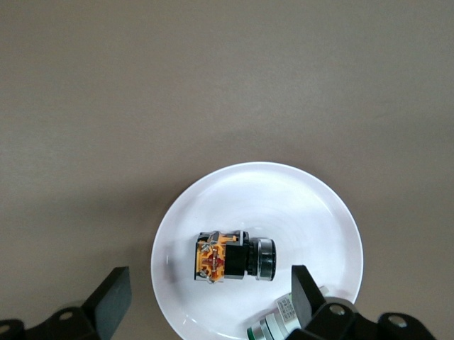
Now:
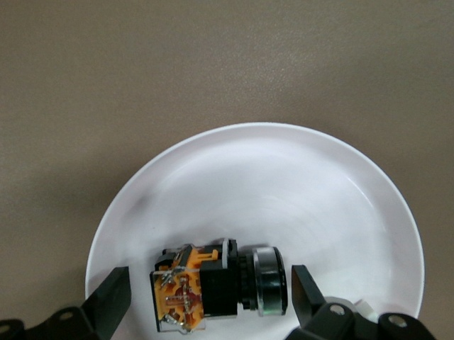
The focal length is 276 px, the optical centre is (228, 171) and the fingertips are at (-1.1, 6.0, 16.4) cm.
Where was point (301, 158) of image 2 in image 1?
[295, 187]
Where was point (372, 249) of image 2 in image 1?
[333, 252]
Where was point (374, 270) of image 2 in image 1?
[333, 265]
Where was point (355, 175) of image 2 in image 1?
[327, 203]
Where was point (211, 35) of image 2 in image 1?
[243, 99]
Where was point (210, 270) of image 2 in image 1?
[232, 245]
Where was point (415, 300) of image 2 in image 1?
[356, 288]
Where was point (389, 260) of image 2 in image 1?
[343, 259]
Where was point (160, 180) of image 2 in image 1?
[204, 189]
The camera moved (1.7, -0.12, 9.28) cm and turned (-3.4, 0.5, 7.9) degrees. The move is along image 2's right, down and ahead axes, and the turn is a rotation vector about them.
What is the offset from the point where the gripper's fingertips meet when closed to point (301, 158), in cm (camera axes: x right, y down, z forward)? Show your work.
Match in image 1: (295, 187)
Lens distortion: small
Without the rotation = (295, 187) rotated by (3.4, -0.5, -7.9) degrees = (293, 161)
Disparity in x = 293 - 301 = -8 px, too small to triangulate
Estimated depth ≈ 15.1 cm
Right of the camera = (x - centre x) * depth / focal length = (301 - 228) * 15.1 / 276 = 4.0 cm
Down from the camera = (y - centre y) * depth / focal length = (158 - 171) * 15.1 / 276 = -0.7 cm
From the fingertips = (right, down, depth) - fingertips = (4.0, -0.7, 15.1) - (-1.1, 6.0, 16.4) = (5.1, -6.7, -1.3) cm
Between the fingers? no
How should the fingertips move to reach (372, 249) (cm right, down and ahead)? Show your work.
Match in image 1: (333, 252)
Lens distortion: small
Without the rotation = (333, 252) rotated by (3.4, -0.5, -7.9) degrees = (338, 220)
Disparity in x = 338 - 372 = -34 px
Pixels from centre = 338 - 228 = 110 px
Depth = (focal length * move right - pixels from centre * move ahead) / disparity = (276 * 1.7 - 110 * 9.28) / (-34) = (469.2 - 1020.8) / (-34) = -551.6 / (-34) = 16.2 cm
Right of the camera = (x - centre x) * depth / focal length = (372 - 228) * 16.2 / 276 = 8.5 cm
Down from the camera = (y - centre y) * depth / focal length = (249 - 171) * 16.2 / 276 = 4.6 cm
From the fingertips = (right, down, depth) - fingertips = (8.5, 4.6, 16.2) - (-1.1, 6.0, 16.4) = (9.6, -1.4, -0.2) cm
Between the fingers? no
